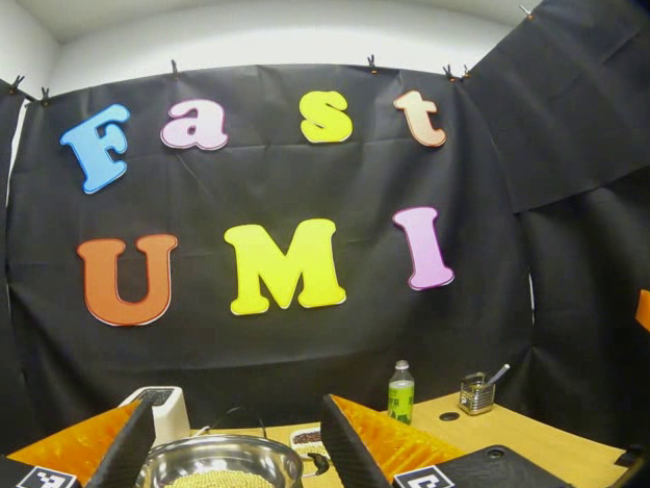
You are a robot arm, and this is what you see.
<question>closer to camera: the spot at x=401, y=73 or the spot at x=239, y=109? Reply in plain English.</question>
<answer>Comparing the spot at x=401, y=73 and the spot at x=239, y=109, the smaller distance from the camera belongs to the spot at x=239, y=109.</answer>
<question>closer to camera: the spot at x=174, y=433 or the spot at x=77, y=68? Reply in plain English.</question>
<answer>Comparing the spot at x=174, y=433 and the spot at x=77, y=68, the smaller distance from the camera belongs to the spot at x=174, y=433.</answer>
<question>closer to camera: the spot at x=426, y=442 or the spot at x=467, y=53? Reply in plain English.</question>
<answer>Comparing the spot at x=426, y=442 and the spot at x=467, y=53, the smaller distance from the camera belongs to the spot at x=426, y=442.</answer>
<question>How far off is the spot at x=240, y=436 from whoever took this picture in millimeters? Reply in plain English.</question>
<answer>The depth of the spot at x=240, y=436 is 458 millimetres.</answer>
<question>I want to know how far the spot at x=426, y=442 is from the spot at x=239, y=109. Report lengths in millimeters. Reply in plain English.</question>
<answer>The distance separating the spot at x=426, y=442 and the spot at x=239, y=109 is roughly 1223 millimetres.</answer>
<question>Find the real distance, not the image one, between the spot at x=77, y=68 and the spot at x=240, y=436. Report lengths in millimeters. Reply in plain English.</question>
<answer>The spot at x=77, y=68 and the spot at x=240, y=436 are 2082 millimetres apart.</answer>
